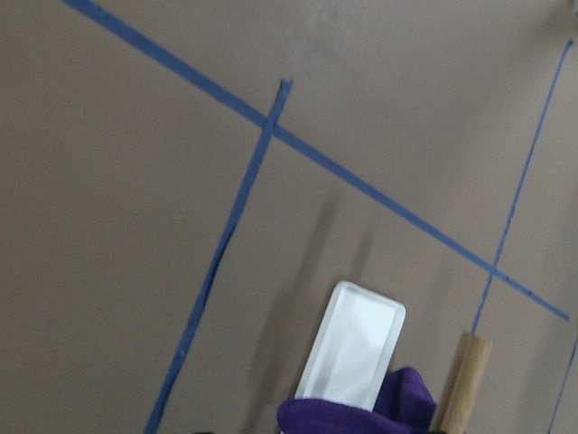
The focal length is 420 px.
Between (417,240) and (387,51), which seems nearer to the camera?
(387,51)

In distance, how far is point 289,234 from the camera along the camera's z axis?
1.183ft

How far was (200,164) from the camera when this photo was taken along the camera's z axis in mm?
304

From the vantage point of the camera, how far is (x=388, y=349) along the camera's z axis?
457 mm

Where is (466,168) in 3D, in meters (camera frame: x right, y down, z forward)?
(0.210, -0.060, 0.499)

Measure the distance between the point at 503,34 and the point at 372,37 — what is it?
0.738 feet

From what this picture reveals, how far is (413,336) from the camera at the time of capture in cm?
48.9

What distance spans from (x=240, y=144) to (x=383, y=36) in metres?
0.18

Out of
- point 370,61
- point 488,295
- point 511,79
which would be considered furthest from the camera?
point 488,295

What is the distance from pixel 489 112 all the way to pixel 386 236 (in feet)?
0.71

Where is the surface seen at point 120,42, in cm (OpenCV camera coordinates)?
(-10.5, -10.9, 26.0)

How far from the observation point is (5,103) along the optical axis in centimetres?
23.2

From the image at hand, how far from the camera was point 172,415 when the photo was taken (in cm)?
32.1

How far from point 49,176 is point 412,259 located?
360 millimetres

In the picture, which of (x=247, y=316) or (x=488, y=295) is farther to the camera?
(x=488, y=295)

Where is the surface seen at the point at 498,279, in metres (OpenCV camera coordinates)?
(0.293, 0.084, 0.588)

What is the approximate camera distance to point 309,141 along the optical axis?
0.36 meters

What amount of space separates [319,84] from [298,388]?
27.3 centimetres

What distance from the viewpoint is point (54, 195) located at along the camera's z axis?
253 millimetres

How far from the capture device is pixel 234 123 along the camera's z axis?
31.4 centimetres

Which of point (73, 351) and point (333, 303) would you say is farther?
point (333, 303)

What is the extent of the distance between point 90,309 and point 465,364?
0.27 metres

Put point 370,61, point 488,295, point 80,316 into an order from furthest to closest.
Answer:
point 488,295
point 370,61
point 80,316
